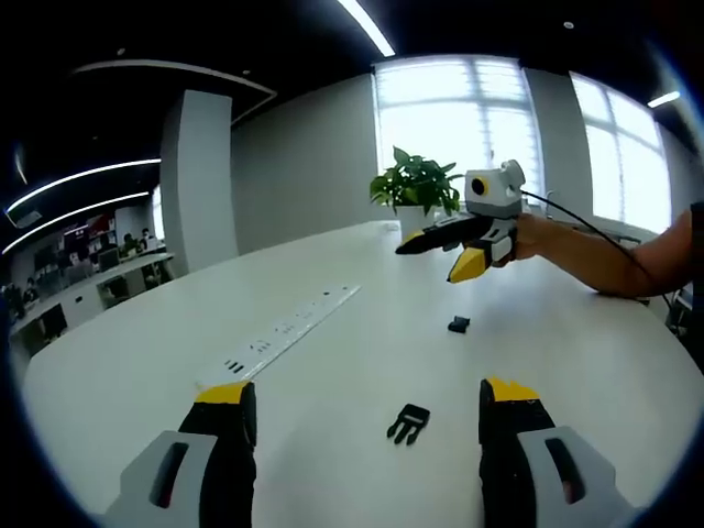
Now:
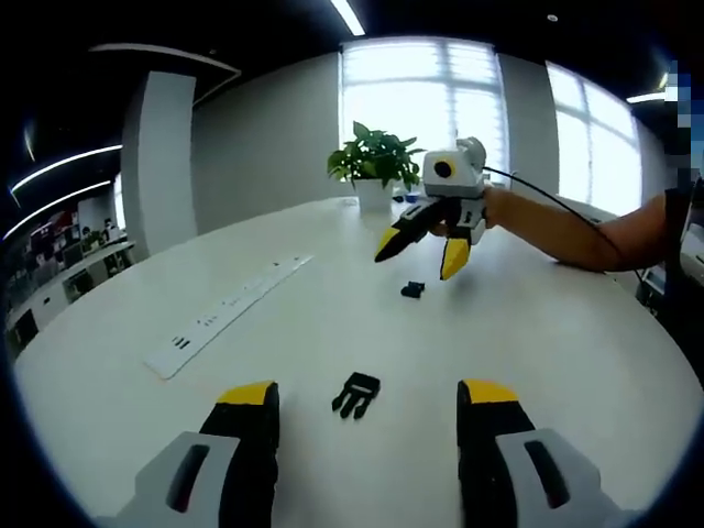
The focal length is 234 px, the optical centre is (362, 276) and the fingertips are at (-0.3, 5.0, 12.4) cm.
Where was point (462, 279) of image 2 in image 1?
[503, 312]
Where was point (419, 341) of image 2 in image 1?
[464, 374]
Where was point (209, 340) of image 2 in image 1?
[264, 366]
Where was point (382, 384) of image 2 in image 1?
[431, 414]
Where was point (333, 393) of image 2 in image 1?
[388, 422]
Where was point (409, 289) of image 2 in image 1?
[455, 324]
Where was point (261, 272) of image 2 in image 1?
[310, 300]
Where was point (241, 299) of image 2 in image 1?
[294, 327]
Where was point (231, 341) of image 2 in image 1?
[287, 369]
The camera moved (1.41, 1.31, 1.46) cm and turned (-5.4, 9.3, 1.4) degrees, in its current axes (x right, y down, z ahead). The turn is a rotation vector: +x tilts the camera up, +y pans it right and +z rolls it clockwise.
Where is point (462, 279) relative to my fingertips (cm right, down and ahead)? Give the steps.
Match in image 1: (503, 312)
Lens distortion: too large to triangulate
Estimated depth ≈ 27.9 cm
Right of the camera ≈ 12.7 cm
Down from the camera ≈ 0.4 cm
Offset = (right, down, depth) - fingertips = (12.7, 0.4, 27.9) - (-0.3, 5.0, 12.4) = (13.0, -4.6, 15.5) cm
Would closing now pinch that exact spot? no
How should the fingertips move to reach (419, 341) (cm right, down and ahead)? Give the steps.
Match in image 1: (464, 374)
Lens distortion: too large to triangulate
Estimated depth ≈ 17.7 cm
Right of the camera ≈ 4.5 cm
Down from the camera ≈ 5.1 cm
Offset = (right, down, depth) - fingertips = (4.5, 5.1, 17.7) - (-0.3, 5.0, 12.4) = (4.8, 0.1, 5.3) cm
Would closing now pinch that exact spot? no
